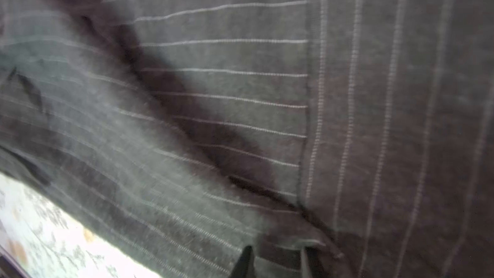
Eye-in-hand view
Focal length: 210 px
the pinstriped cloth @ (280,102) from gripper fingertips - 2.5in
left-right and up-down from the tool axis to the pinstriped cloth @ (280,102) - 0.1in right; 2.3in up
